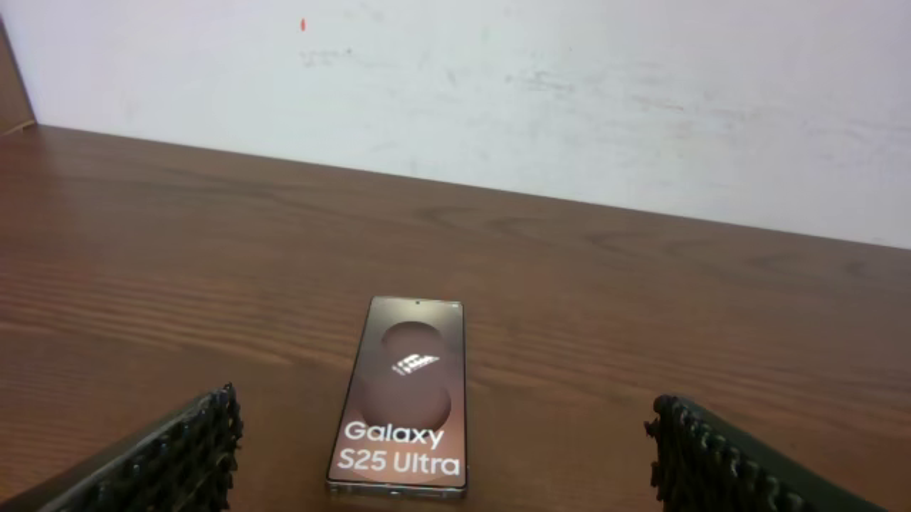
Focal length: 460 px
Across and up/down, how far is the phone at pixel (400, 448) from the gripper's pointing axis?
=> You'd move 3.2 cm to the left and 14.0 cm down.
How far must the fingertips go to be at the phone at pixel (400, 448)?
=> I'd put it at 18.4 cm.
